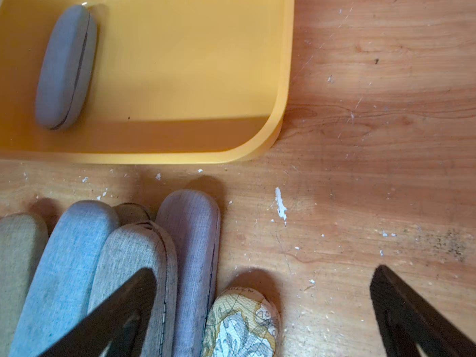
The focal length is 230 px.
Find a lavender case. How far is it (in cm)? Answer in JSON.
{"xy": [192, 250], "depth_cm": 19.5}
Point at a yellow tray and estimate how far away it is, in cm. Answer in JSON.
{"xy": [285, 55], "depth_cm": 16.4}
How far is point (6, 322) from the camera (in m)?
0.226
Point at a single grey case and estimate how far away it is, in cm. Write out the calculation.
Position in the image: (66, 66)
Opposite edges: (54, 129), (80, 4)
Apparent size = √((80 - 54)² + (129 - 4)²) = 128 px
Real size ≈ 16.1 cm
Distance from the camera = focal length × real size / apparent size = 230 × 16.1 / 128 = 28.9 cm
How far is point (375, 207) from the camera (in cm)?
19.9
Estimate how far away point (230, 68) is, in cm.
26.1
